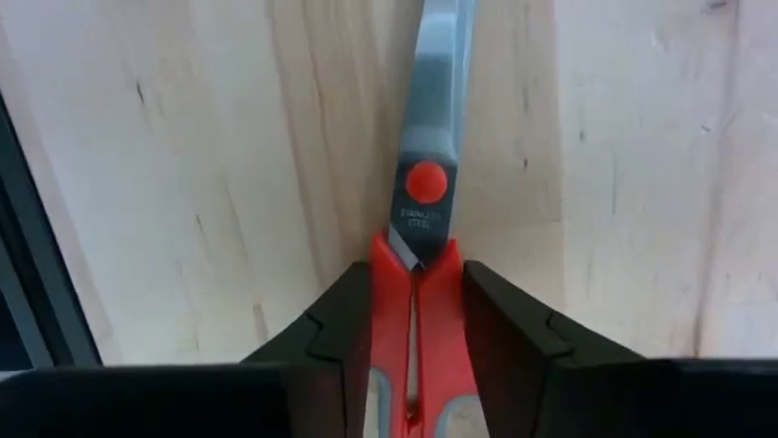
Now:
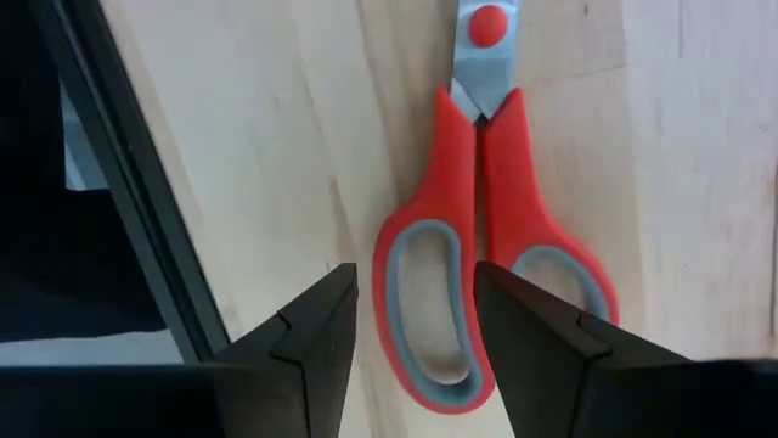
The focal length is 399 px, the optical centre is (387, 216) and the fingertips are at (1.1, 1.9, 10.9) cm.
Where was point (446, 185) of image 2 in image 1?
[377, 332]
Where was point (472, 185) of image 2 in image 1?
[403, 333]
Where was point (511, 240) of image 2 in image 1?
[439, 387]
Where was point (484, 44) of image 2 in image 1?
[422, 200]
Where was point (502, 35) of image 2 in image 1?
[441, 192]
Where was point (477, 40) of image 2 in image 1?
[415, 196]
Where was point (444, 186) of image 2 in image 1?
[374, 333]
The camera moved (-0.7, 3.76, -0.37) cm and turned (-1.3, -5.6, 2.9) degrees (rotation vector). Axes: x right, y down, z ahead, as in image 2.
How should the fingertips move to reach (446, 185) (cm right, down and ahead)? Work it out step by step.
Same point in image 1: (377, 332)
Lens distortion: small
Corrected for the turn = (377, 332) rotated by (1.3, 5.6, -2.9) degrees = (422, 322)
Disparity in y = 322 - 185 = 137 px
Pixels from centre = 322 - 216 = 106 px
Depth = (focal length * move down - pixels from centre * move ahead) / disparity = (399 * 3.76 - 106 * (-0.37)) / 137 = (1500.24 - (-39.22)) / 137 = 1539.46 / 137 = 11.2 cm
Right of the camera = (x - centre x) * depth / focal length = (446 - 387) * 11.2 / 399 = 1.7 cm
Down from the camera = (y - centre y) * depth / focal length = (185 - 216) * 11.2 / 399 = -0.9 cm
From the fingertips = (right, down, depth) - fingertips = (1.7, -0.9, 11.2) - (1.1, 1.9, 10.9) = (0.6, -2.8, 0.3) cm
Would the fingertips close on that exact spot? no
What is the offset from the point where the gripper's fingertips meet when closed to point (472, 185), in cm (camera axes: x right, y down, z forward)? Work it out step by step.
Same point in image 1: (403, 333)
Lens distortion: small
Corrected for the turn = (403, 333) rotated by (1.3, 5.6, -2.9) degrees = (448, 322)
Disparity in y = 322 - 185 = 137 px
Pixels from centre = 322 - 216 = 106 px
Depth = (focal length * move down - pixels from centre * move ahead) / disparity = (399 * 3.76 - 106 * (-0.37)) / 137 = (1500.24 - (-39.22)) / 137 = 1539.46 / 137 = 11.2 cm
Right of the camera = (x - centre x) * depth / focal length = (472 - 387) * 11.2 / 399 = 2.4 cm
Down from the camera = (y - centre y) * depth / focal length = (185 - 216) * 11.2 / 399 = -0.9 cm
From the fingertips = (right, down, depth) - fingertips = (2.4, -0.9, 11.2) - (1.1, 1.9, 10.9) = (1.3, -2.8, 0.3) cm
Would the fingertips close on that exact spot? no
